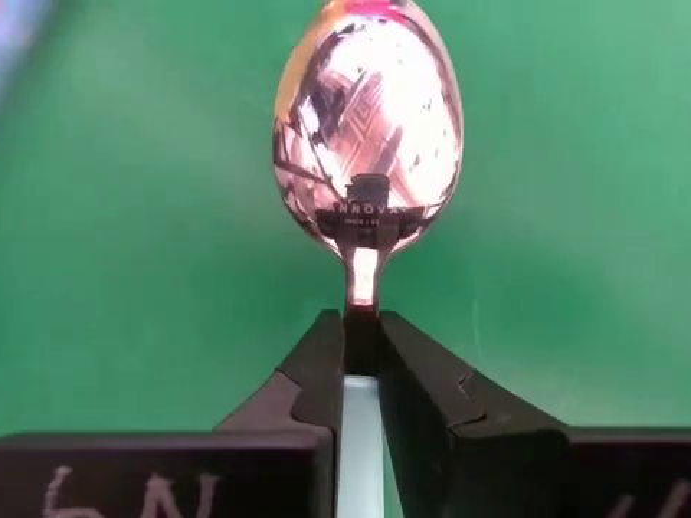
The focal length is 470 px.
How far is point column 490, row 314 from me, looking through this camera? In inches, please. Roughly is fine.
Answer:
5 inches.
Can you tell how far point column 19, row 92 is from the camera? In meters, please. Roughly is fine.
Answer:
0.13 meters.
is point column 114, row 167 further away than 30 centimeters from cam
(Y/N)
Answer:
N.
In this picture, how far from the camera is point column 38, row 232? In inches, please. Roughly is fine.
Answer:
5 inches.
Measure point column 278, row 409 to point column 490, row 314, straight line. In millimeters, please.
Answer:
82 millimeters.
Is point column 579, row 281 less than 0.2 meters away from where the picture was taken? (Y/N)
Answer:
Y.
